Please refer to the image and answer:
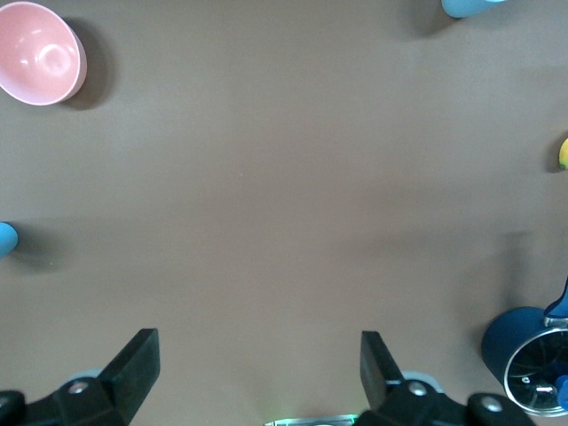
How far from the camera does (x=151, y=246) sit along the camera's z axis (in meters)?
0.611

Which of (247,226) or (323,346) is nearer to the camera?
(247,226)

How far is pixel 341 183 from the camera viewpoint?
580 millimetres

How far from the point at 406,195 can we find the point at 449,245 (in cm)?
12.3

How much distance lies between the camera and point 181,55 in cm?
53.3

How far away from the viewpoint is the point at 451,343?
0.656 m

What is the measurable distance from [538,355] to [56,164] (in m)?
0.904

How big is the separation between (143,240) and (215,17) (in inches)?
15.19

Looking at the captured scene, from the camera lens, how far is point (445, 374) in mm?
674

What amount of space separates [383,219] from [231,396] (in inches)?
18.26

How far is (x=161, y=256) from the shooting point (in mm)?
615

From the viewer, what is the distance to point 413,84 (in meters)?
0.542

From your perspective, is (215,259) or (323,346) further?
(323,346)

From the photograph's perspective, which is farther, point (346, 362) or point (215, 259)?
point (346, 362)

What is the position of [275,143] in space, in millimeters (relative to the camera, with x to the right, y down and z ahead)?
(-17, -117, 565)

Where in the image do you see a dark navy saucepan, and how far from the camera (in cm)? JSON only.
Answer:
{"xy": [532, 360], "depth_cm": 60.6}

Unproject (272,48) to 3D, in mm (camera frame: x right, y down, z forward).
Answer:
(-22, -258, 530)

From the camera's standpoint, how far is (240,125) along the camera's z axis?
55.8cm
